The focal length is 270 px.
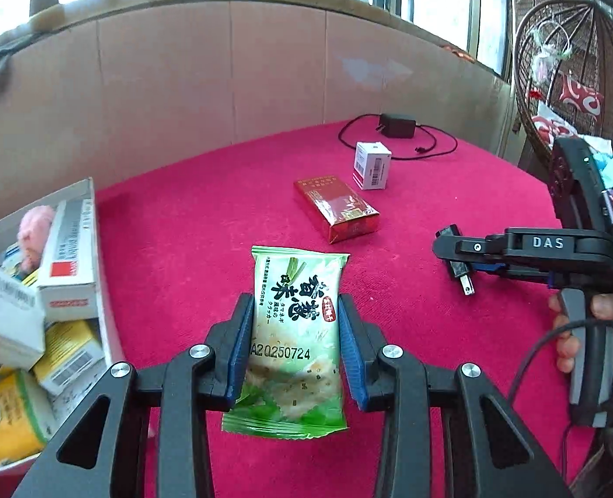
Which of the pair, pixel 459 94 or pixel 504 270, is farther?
pixel 459 94

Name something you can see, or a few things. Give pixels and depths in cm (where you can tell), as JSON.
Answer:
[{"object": "red box", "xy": [334, 208], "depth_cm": 23.8}, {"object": "green cracker packet", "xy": [295, 328], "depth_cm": 10.6}, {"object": "wicker chair", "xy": [577, 75]}, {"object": "small white box", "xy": [372, 165], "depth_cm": 28.9}, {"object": "white bin", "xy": [88, 192], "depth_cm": 24.1}]

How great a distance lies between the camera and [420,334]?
17.0 centimetres

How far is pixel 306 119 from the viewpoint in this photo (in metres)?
0.482

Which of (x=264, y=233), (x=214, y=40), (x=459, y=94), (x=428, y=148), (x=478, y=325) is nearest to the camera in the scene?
(x=478, y=325)

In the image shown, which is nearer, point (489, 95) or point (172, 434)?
point (172, 434)

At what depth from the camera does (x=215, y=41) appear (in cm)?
29.1

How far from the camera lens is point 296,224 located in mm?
257

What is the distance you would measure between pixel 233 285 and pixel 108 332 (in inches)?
3.91

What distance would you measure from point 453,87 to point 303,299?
109.6 cm

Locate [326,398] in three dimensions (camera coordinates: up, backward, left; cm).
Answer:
(-5.9, -9.5, -0.8)

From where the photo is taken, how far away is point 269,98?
0.406 meters

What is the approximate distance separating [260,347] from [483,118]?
5.703ft

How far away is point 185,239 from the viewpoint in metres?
0.232

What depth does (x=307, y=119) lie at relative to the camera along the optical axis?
482mm

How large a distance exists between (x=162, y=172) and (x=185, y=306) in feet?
0.827

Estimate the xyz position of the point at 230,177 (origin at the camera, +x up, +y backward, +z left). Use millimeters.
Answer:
(91, -325, 97)

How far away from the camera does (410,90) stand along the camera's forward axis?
0.633 m
